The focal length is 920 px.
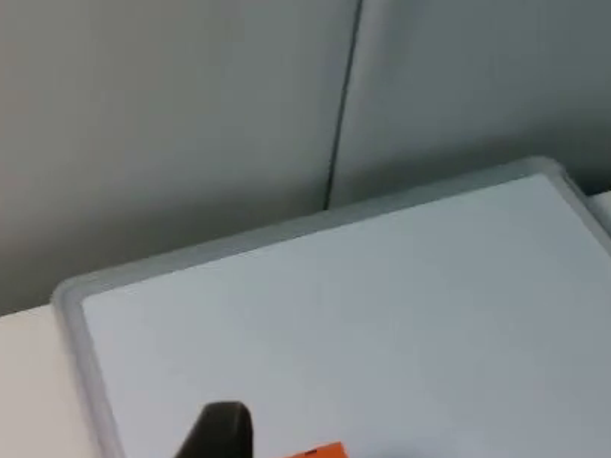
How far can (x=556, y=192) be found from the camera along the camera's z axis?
2.319ft

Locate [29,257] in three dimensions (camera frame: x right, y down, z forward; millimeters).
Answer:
(-189, 19, 630)

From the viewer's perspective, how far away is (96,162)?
58.5 centimetres

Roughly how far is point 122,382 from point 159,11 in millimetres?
226

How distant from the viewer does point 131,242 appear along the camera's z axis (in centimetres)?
65.5

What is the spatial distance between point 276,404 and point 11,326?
0.18 m

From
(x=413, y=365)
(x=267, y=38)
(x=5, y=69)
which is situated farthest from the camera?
(x=413, y=365)

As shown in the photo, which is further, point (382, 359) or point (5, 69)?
point (382, 359)

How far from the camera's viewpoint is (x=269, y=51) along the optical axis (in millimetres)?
564

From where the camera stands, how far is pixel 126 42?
20.47 inches

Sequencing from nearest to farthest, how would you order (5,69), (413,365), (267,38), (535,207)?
(5,69), (267,38), (413,365), (535,207)

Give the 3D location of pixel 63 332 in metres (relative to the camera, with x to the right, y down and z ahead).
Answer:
(-0.154, 0.066, 0.588)

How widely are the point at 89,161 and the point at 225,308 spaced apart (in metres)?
0.13

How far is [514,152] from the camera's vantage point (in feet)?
2.43

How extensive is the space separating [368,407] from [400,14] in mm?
247

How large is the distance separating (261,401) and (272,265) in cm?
10.6

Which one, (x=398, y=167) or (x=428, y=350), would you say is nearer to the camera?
(x=428, y=350)

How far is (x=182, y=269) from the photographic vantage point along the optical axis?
62.9 centimetres

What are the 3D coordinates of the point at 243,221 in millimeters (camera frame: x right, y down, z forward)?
(-46, -6, 683)

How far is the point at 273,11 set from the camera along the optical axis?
541 mm

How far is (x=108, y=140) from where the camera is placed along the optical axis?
22.58 inches

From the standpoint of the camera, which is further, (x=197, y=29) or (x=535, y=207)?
(x=535, y=207)

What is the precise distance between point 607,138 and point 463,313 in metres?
0.25
